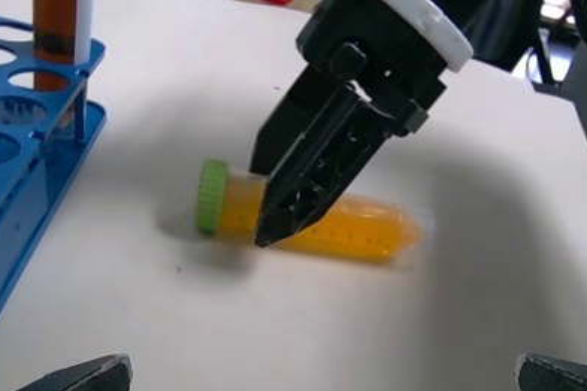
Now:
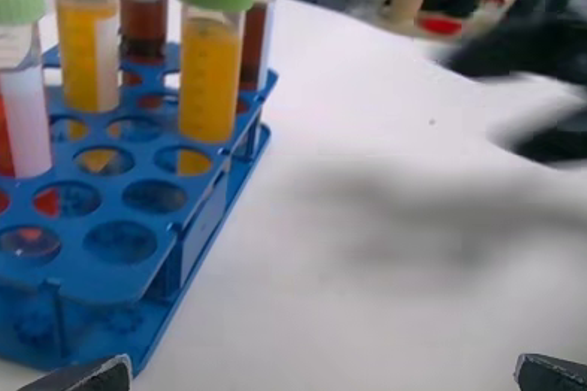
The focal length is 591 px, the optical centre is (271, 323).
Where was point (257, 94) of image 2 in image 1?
[78, 68]
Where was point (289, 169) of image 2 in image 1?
[127, 152]
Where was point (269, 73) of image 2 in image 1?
[93, 44]
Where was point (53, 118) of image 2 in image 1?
out of view
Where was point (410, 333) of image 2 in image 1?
[271, 326]
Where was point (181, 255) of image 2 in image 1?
out of view
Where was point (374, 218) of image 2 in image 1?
hidden
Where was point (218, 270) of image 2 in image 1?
[44, 276]
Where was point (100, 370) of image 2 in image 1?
on the gripper
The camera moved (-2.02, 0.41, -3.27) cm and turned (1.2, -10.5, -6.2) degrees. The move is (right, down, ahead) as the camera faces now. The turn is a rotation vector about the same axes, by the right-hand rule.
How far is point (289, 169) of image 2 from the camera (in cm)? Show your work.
Match in image 1: (127, 152)
Lens distortion: small
Without the rotation = (127, 152) rotated by (-1.2, 10.5, 6.2) degrees = (256, 161)
Parallax in x = 256 - 289 = -33 px
Pixels from centre = 256 - 271 = -15 px
Depth = (focal length * move right - pixels from centre * move ahead) / parallax = (591 * (-2.02) - (-15) * (-3.27)) / (-33) = (-1193.82 - 49.05) / (-33) = -1242.87 / (-33) = 37.7 cm
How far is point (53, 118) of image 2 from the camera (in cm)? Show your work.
Match in image 1: out of view, so can't triangulate
Estimated depth ≈ 29.1 cm
